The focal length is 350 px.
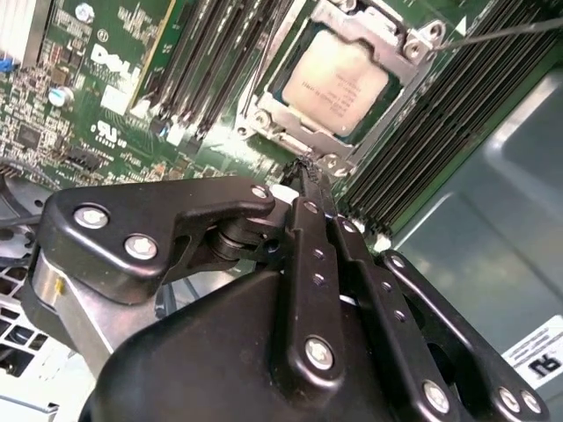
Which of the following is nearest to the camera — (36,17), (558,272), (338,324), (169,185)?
(338,324)

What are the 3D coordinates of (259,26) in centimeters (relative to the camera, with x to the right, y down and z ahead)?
(-1.0, -8.8, 16.8)

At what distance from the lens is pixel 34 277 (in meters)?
0.077

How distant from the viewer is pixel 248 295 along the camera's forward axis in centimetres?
8.0

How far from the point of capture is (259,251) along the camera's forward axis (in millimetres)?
118

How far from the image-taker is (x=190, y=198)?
96mm

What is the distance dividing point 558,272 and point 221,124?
168 millimetres

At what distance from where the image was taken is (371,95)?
0.586ft

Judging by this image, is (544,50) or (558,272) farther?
(544,50)

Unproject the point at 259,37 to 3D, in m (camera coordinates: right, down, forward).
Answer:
(-0.011, -0.084, 0.171)

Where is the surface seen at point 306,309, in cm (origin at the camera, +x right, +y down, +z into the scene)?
(0.6, 2.1, 7.4)

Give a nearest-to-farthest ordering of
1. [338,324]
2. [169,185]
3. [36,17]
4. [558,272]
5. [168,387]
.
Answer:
[168,387] → [338,324] → [169,185] → [558,272] → [36,17]

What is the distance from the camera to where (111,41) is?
174 mm

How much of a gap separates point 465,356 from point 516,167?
12.1 cm

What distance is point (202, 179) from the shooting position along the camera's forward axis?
0.108m

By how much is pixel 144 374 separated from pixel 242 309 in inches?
1.01

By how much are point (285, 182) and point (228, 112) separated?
5.6cm

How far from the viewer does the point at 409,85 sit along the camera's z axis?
0.598 feet

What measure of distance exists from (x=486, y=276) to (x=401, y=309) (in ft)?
0.302

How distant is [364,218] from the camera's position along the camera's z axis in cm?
21.3

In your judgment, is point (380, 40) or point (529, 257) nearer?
point (529, 257)

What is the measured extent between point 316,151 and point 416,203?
0.073 meters
